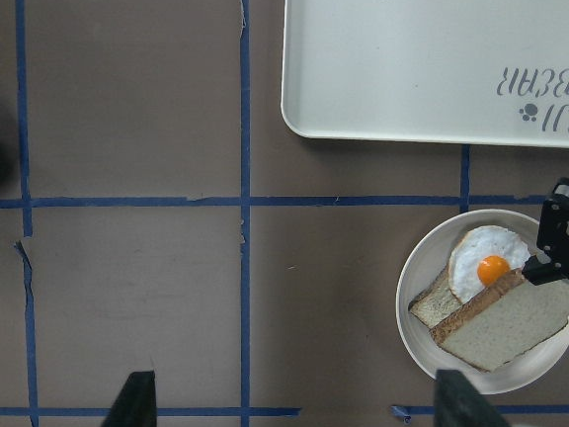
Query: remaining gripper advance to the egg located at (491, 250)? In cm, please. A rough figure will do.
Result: The egg located at (491, 250) lies ahead of the gripper tips, along the gripper axis, by 32 centimeters.
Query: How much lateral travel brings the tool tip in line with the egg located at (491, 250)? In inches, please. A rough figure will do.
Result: Measured left/right from the fingertips, the egg located at (491, 250) sits 9 inches to the right.
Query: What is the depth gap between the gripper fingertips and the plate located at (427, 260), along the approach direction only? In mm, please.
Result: Measured along the approach axis, the fingertips are short of the plate located at (427, 260) by 339 millimeters.
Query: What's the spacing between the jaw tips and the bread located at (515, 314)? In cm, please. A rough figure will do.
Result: The bread located at (515, 314) sits 41 centimeters from the gripper's fingertips.
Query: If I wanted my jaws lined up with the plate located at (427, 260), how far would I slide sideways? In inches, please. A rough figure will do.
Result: The lateral offset of the plate located at (427, 260) from the gripper fingertips is 7 inches to the right.
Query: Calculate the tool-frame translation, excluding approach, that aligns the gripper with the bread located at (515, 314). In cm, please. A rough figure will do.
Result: The sideways and vertical offset from the gripper's axis to the bread located at (515, 314) is 25 centimeters to the right and 8 centimeters down.
